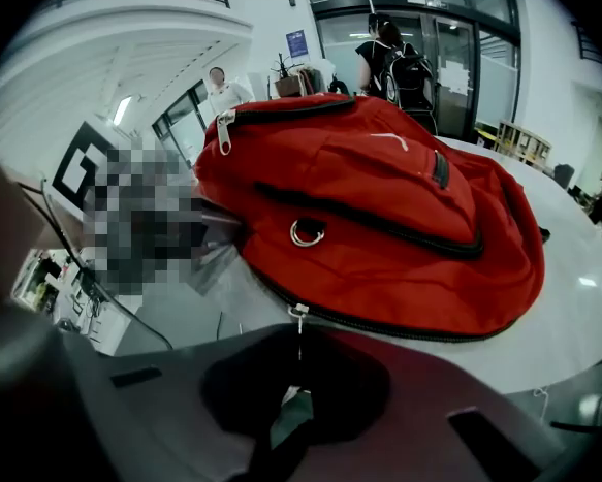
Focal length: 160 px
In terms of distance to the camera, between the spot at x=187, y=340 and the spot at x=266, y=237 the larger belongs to the spot at x=187, y=340.
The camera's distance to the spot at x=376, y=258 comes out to 5 inches.
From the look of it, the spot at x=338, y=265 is 5 inches from the camera.
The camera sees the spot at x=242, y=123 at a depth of 5 inches.
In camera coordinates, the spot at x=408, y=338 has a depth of 4 inches.
